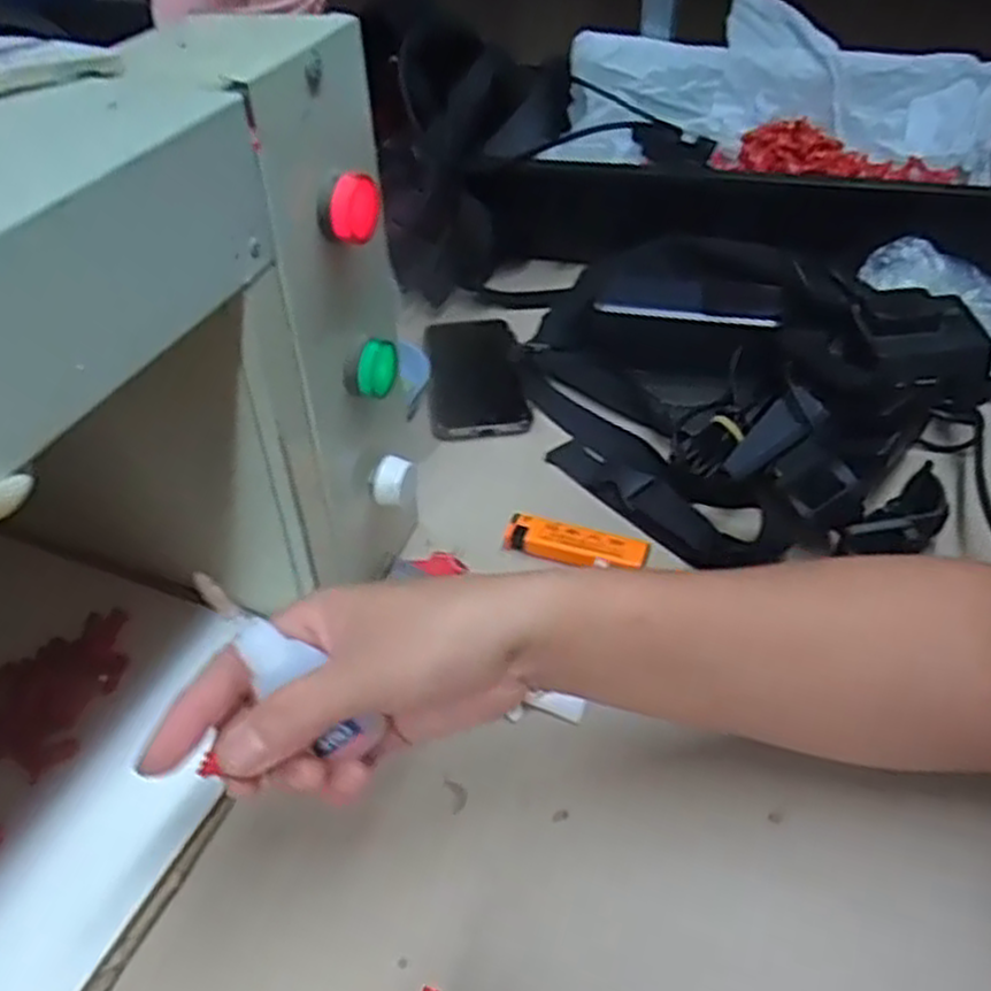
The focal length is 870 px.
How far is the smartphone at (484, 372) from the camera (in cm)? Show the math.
Edge pixels: (475, 320), (475, 439)
Real span across the view ≈ 8.5 cm
Span in the image = 439 − 320 = 119 px
Distance from the camera = focal length × real span ÷ span in the image = 870 × 8.5 ÷ 119 = 62.1 cm
